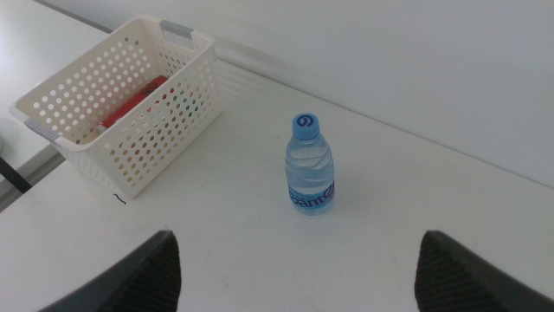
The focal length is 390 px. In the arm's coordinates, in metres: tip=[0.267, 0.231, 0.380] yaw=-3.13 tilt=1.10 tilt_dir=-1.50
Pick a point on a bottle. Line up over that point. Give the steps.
Bottle: at (310, 167)
Where the gripper would land: below the image
Offset right in the image ~ 0.006 m
Offset up in the image ~ 0.252 m
Image right, in the arm's axes = (cos(yaw), sin(yaw)) = (cos(-3.13), sin(-3.13)) = (-1.000, -0.012)
Image up, in the arm's axes = (-sin(yaw), cos(yaw)) = (0.012, -1.000)
Move = offset right * image right + offset up * image up = 0.006 * (-1.000, -0.012) + 0.252 * (0.012, -1.000) = (-0.003, -0.252) m
Target = tip + move = (0.267, 0.231) + (-0.003, -0.252) = (0.264, -0.021) m
Distance to move = sqrt((-0.003)**2 + (-0.252)**2) = 0.252 m
Lined up before moving (within 0.02 m)? 0.252 >= 0.02, so no
